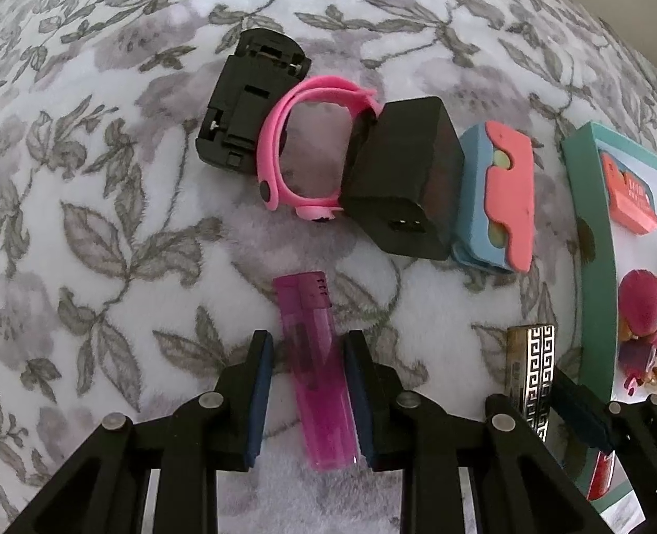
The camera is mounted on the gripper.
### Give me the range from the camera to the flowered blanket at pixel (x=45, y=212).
4.9 inches

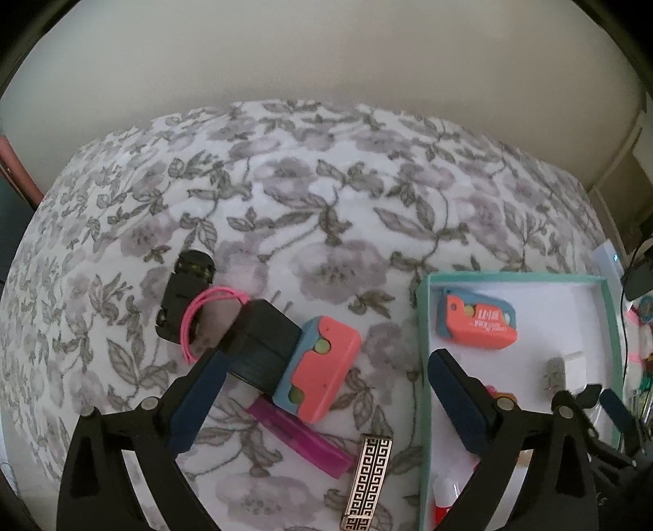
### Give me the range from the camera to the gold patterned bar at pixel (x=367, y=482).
4.9 inches

